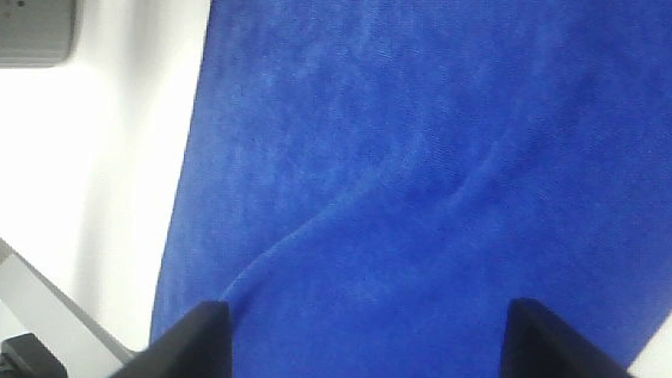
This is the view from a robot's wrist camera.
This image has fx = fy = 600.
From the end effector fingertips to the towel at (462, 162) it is 0.196 metres.
